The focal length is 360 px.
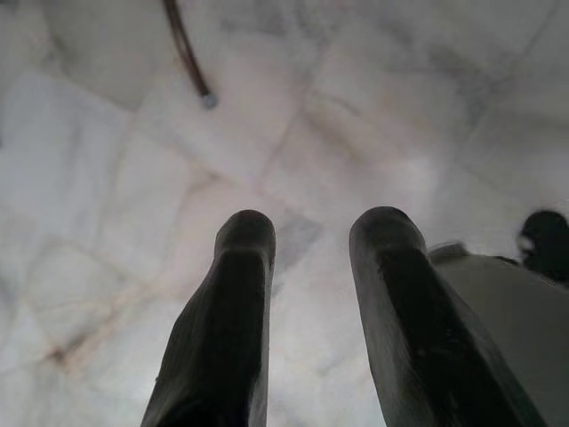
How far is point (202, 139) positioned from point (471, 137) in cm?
44.3

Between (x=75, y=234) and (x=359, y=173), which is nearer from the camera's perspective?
(x=359, y=173)

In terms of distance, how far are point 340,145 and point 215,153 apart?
0.707ft

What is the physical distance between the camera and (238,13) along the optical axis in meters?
0.63

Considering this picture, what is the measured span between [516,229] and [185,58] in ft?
1.90

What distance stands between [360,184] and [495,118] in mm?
230

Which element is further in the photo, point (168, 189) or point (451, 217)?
point (168, 189)

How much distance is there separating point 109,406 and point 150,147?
0.49 m

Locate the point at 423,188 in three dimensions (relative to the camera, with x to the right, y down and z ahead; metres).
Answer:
(0.218, -0.039, 0.589)

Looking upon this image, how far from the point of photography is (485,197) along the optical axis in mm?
575

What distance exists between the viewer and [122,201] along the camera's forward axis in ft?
2.21

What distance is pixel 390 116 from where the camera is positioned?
23.41 inches

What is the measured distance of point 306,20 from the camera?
61.4 centimetres

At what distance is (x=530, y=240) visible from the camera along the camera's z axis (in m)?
0.56

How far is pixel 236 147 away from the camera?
632 mm

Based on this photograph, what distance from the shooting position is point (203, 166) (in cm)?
64.3

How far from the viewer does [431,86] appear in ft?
1.92

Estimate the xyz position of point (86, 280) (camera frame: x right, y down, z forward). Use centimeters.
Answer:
(-38.0, 12.9, 69.2)

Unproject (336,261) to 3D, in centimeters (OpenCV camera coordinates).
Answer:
(8.1, 8.1, 61.3)

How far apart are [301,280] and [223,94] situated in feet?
1.14

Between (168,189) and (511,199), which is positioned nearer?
(511,199)
